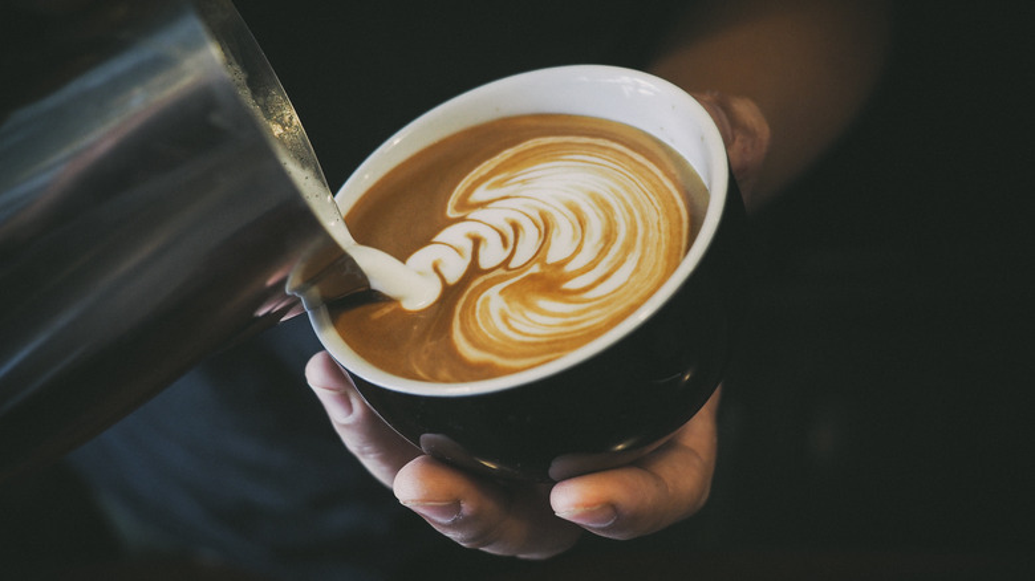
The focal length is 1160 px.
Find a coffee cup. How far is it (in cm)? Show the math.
Location: (612, 364)
Edge pixels: (508, 475), (660, 81)
Apparent span = √((660 − 508)² + (475 − 81)²) = 422 px
Real span ≈ 9.8 cm
Distance from the camera = focal length × real span / apparent span = 1160 × 9.8 / 422 = 26.9 cm
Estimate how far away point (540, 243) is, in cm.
31.2
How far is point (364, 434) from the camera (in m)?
0.350
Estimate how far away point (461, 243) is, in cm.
31.9
